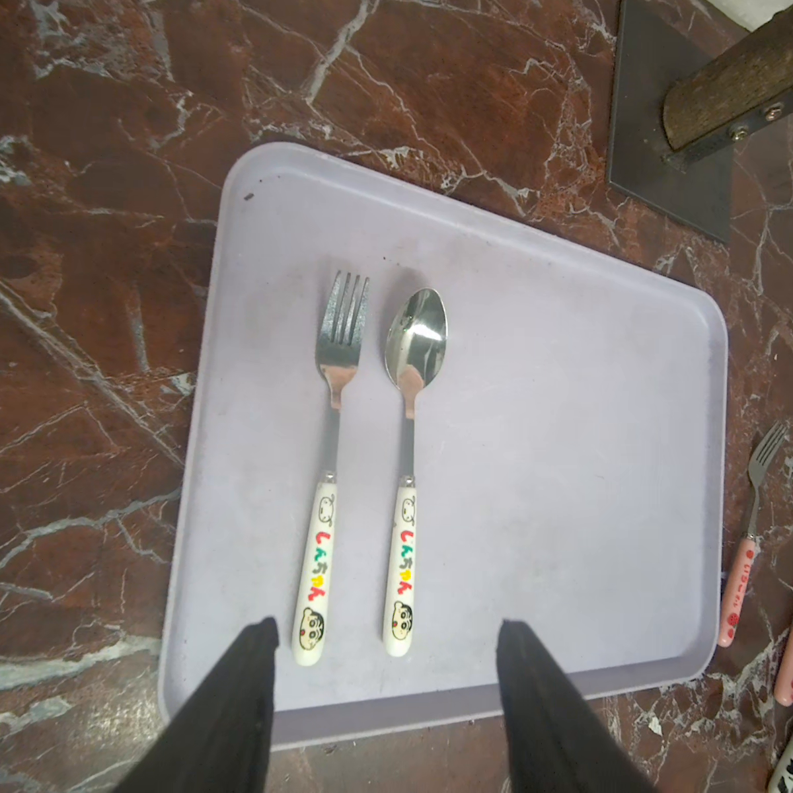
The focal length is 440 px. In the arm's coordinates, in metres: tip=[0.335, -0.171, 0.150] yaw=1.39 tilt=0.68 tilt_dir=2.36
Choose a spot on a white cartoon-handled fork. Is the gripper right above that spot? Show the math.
White cartoon-handled fork: at (332, 439)
Going straight down, the gripper lands at: (271, 526)
Offset right in the image ~ 0.029 m
Offset up in the image ~ 0.039 m
Image right, in the arm's axes = (cos(yaw), sin(yaw)) = (cos(1.39), sin(1.39)) = (0.180, 0.984)
Image up, in the arm's axes = (-sin(yaw), cos(yaw)) = (-0.984, 0.180)
Move = offset right * image right + offset up * image up = 0.029 * (0.180, 0.984) + 0.039 * (-0.984, 0.180) = (-0.033, 0.036) m
Goal = tip + move = (0.335, -0.171) + (-0.033, 0.036) = (0.302, -0.135) m
Distance to move = sqrt((-0.033)**2 + 0.036**2) = 0.049 m
Lined up (within 0.02 m)? 0.049 >= 0.02, so no
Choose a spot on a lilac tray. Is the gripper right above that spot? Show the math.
Lilac tray: at (576, 447)
Going straight down, the gripper lands at: (271, 526)
Offset right in the image ~ 0.199 m
Offset up in the image ~ 0.031 m
Image right, in the arm's axes = (cos(yaw), sin(yaw)) = (cos(1.39), sin(1.39)) = (0.180, 0.984)
Image up, in the arm's axes = (-sin(yaw), cos(yaw)) = (-0.984, 0.180)
Move = offset right * image right + offset up * image up = 0.199 * (0.180, 0.984) + 0.031 * (-0.984, 0.180) = (0.005, 0.201) m
Goal = tip + move = (0.335, -0.171) + (0.005, 0.201) = (0.340, 0.030) m
Distance to move = sqrt(0.005**2 + 0.201**2) = 0.201 m
Lined up (within 0.02 m)? 0.201 >= 0.02, so no
